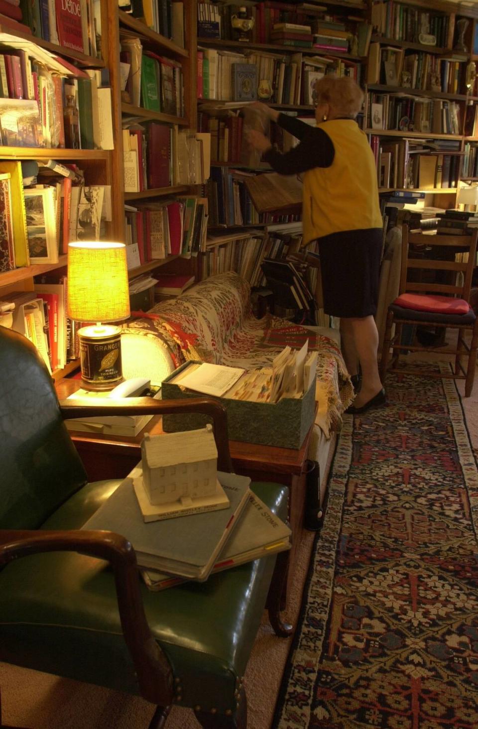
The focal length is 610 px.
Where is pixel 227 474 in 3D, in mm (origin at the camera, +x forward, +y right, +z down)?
(1387, -26, 250)

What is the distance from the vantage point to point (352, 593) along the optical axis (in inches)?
73.7

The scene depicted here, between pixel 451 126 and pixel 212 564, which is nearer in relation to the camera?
pixel 212 564

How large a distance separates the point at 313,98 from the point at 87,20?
2297 mm

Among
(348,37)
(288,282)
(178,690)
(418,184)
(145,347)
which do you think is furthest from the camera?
(418,184)

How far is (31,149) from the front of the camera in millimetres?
1522

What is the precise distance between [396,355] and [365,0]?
2.32 meters

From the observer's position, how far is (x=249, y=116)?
3248 mm

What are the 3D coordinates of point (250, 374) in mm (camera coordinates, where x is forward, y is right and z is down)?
(1737, 32, 29)

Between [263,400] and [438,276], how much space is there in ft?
9.87

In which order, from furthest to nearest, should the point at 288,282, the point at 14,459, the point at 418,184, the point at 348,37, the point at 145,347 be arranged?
the point at 418,184
the point at 348,37
the point at 288,282
the point at 145,347
the point at 14,459

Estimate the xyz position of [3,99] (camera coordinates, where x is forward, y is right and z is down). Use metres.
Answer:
(1.43, -0.55, -0.62)

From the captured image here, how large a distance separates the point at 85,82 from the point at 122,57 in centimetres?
48

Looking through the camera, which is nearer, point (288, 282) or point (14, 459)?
point (14, 459)

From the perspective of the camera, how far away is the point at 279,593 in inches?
64.5

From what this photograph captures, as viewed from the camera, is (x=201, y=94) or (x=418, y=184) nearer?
(x=201, y=94)

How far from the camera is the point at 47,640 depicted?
3.63ft

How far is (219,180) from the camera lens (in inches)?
136

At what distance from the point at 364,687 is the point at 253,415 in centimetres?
73

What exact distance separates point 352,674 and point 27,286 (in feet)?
4.63

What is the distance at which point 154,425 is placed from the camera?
1765mm

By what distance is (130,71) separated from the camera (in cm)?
228

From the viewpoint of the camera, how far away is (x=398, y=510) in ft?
7.63
